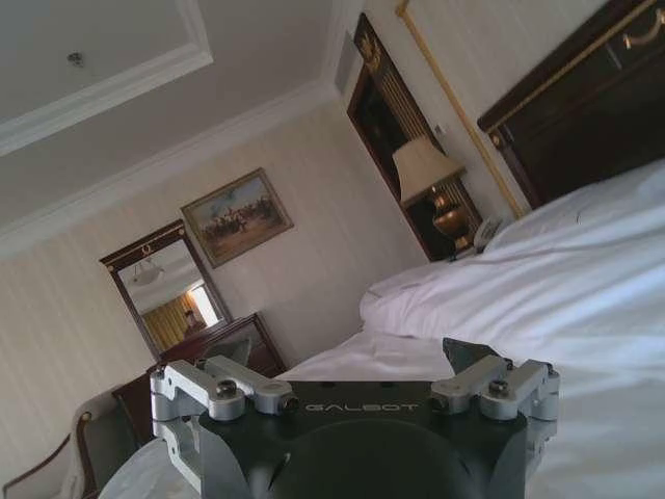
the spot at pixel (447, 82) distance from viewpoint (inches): 86.8
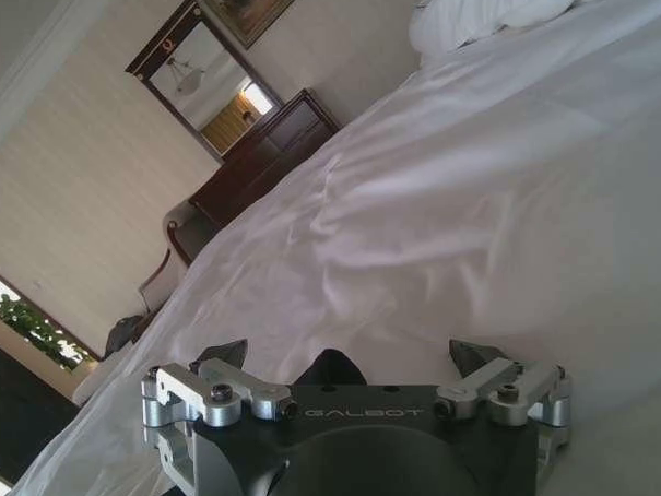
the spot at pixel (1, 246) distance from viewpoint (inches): 149.8
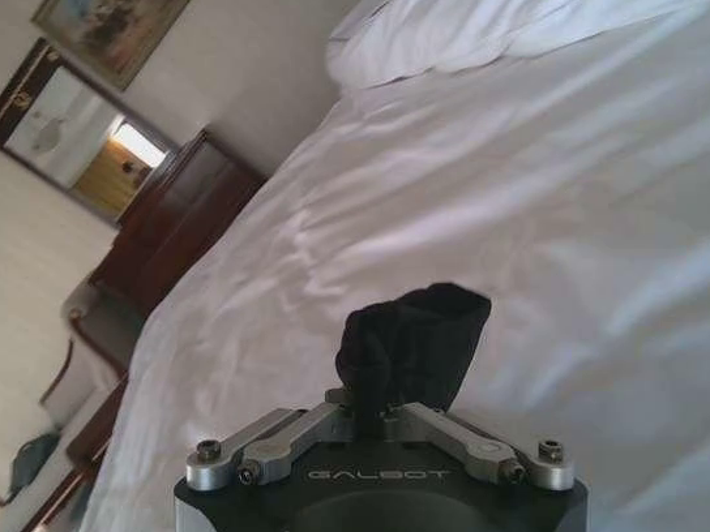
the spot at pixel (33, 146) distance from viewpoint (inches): 121.9
